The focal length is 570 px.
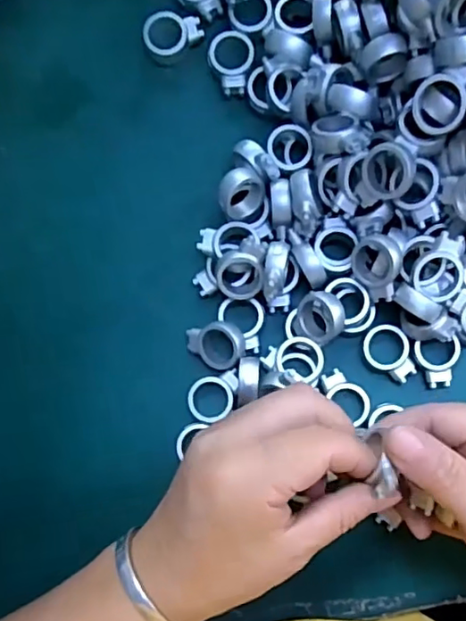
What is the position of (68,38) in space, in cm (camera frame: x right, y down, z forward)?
(-9.2, -15.0, 37.6)

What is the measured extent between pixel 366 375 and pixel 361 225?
8.2 centimetres

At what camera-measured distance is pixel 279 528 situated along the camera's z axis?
216 millimetres

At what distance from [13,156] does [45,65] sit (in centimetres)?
5.4

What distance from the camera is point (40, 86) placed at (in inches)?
14.69

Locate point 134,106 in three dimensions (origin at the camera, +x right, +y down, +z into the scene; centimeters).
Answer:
(-5.5, -11.4, 37.1)

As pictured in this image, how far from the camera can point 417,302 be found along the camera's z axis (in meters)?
0.299

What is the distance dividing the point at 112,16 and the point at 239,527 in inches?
12.30

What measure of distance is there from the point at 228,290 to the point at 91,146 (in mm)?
122

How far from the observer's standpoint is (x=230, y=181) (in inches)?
12.88

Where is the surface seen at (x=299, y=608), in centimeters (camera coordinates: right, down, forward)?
(3.7, 16.8, 29.3)

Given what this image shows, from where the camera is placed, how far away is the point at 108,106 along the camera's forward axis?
1.219 feet

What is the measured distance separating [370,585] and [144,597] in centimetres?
14.0

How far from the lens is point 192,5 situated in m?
0.373

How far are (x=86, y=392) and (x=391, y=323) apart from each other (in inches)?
7.05

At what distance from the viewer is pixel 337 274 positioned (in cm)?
31.8

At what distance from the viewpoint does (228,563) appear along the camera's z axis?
21.1 cm

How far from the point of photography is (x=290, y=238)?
327 millimetres
